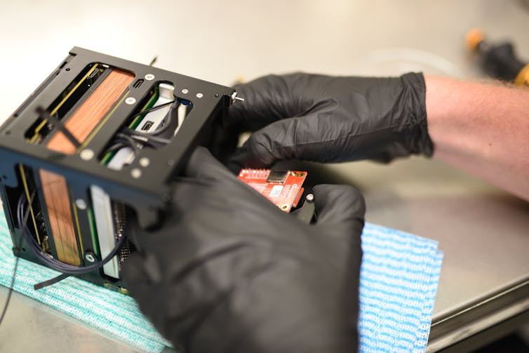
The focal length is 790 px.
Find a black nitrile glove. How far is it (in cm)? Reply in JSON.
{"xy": [330, 119], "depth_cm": 50.0}
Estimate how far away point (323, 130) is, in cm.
49.6
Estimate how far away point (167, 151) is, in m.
0.404
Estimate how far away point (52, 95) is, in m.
0.425
